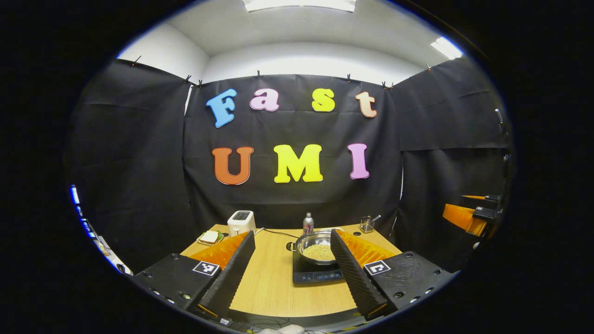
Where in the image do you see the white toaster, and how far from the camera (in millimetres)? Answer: column 241, row 222, 682 mm
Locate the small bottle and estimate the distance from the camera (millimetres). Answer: column 307, row 222, 733 mm
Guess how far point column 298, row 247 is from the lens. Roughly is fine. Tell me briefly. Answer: The scene depth at point column 298, row 247 is 544 mm.
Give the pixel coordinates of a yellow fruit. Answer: The camera can't see the yellow fruit from here.
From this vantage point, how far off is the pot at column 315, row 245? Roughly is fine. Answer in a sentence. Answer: The depth of the pot at column 315, row 245 is 616 mm.
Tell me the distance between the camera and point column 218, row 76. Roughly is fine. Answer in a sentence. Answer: From the viewpoint of this photo, point column 218, row 76 is 925 mm away.
